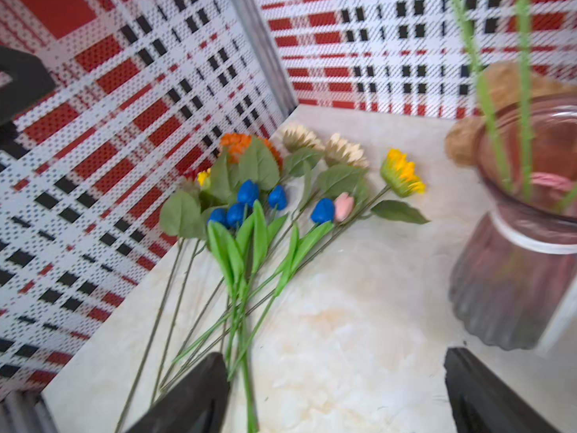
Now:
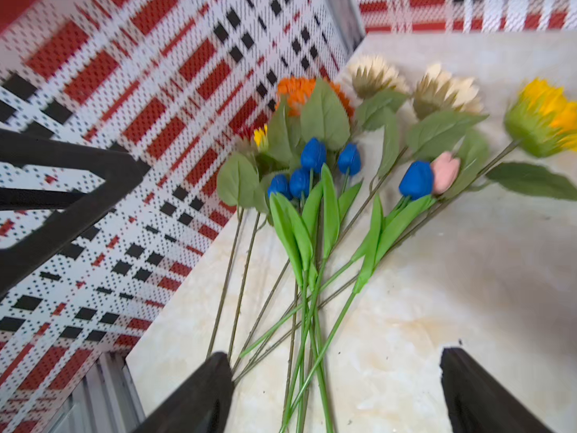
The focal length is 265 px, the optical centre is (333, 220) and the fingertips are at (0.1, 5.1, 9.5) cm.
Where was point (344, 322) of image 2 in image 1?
[265, 322]
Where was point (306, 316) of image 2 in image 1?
[235, 321]
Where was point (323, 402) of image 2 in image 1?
[245, 387]
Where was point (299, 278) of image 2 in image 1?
[230, 290]
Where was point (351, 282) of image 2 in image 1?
[274, 291]
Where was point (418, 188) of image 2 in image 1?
[323, 216]
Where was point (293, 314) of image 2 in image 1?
[224, 321]
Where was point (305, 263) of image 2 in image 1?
[236, 277]
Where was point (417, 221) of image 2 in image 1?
[323, 241]
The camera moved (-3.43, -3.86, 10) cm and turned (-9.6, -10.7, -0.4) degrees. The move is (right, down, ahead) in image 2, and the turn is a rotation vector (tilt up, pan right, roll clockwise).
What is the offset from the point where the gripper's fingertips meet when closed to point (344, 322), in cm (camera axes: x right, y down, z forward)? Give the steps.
Match in image 1: (265, 322)
Lens distortion: small
Corrected for the turn = (265, 322) rotated by (9.6, 10.7, 0.4) degrees = (317, 271)
Parallax in y = 271 - 322 = -51 px
Pixels from centre = 271 - 220 = 51 px
Depth = (focal length × move down - pixels from centre × move ahead) / parallax = (265 × (-3.86) - 51 × 10) / (-51) = (-1022.9 - 510) / (-51) = -1532.9 / (-51) = 30.1 cm
Right of the camera ≈ 1.2 cm
Down from the camera ≈ 10.8 cm
Offset = (right, down, depth) - fingertips = (1.2, 10.8, 30.1) - (0.1, 5.1, 9.5) = (1.1, 5.7, 20.6) cm
Between the fingers? no
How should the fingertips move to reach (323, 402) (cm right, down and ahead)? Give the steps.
Match in image 1: (245, 387)
Lens distortion: small
Corrected for the turn = (245, 387) rotated by (9.6, 10.7, 0.4) degrees = (301, 325)
Parallax in y = 325 - 402 = -77 px
Pixels from centre = 325 - 220 = 105 px
Depth = (focal length × move down - pixels from centre × move ahead) / parallax = (265 × (-3.86) - 105 × 10) / (-77) = (-1022.9 - 1050) / (-77) = -2072.9 / (-77) = 26.9 cm
Right of the camera ≈ -1.1 cm
Down from the camera ≈ 17.3 cm
Offset = (right, down, depth) - fingertips = (-1.1, 17.3, 26.9) - (0.1, 5.1, 9.5) = (-1.2, 12.2, 17.4) cm
Between the fingers? no
